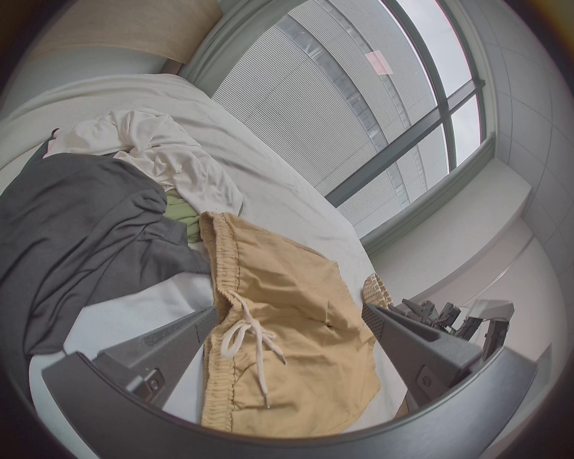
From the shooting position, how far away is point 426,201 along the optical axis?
1402mm

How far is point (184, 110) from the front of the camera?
37.6cm

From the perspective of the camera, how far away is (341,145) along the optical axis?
46.36 inches

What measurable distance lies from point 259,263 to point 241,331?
0.088m

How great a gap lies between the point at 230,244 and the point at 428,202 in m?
2.146

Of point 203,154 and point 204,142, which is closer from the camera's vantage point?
point 203,154

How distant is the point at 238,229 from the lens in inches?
8.79

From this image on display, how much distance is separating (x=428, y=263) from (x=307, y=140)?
6.302ft

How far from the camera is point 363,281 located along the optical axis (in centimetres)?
70.0

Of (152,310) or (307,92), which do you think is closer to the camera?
(152,310)

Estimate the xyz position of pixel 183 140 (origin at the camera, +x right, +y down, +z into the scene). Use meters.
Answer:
(-0.179, -0.155, 0.214)

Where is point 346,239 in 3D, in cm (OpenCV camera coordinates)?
(37.8, 5.7, 95.5)

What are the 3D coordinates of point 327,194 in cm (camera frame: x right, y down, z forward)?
(40.5, -35.8, 151.2)

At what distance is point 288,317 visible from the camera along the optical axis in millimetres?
229

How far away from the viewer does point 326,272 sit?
456mm

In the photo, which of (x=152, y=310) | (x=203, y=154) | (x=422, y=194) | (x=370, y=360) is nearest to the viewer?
(x=152, y=310)

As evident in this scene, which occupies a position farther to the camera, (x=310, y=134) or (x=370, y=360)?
(x=310, y=134)

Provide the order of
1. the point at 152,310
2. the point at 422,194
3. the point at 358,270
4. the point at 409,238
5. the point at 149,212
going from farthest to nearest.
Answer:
the point at 409,238, the point at 422,194, the point at 358,270, the point at 149,212, the point at 152,310

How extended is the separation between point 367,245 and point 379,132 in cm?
127.0

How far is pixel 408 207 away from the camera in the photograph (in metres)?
1.507

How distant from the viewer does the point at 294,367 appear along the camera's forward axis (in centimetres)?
19.0

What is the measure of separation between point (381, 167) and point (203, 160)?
4.804 ft

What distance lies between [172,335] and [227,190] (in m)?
0.284
